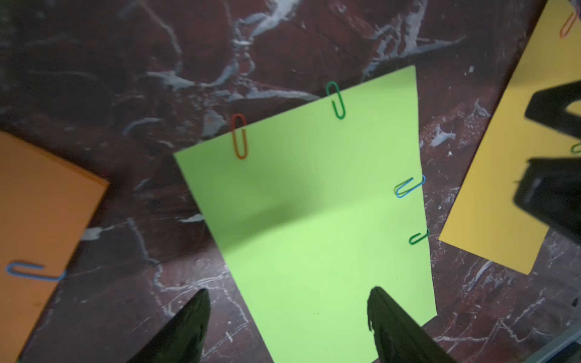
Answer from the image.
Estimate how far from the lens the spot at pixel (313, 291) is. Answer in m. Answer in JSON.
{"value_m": 0.15}
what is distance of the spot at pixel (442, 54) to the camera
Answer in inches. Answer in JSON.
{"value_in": 6}
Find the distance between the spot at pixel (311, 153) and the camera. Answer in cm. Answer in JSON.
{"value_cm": 13}
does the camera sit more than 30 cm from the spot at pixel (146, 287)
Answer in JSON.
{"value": false}
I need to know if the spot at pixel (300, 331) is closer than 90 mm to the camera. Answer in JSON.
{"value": false}
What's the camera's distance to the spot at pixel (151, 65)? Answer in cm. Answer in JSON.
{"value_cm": 10}
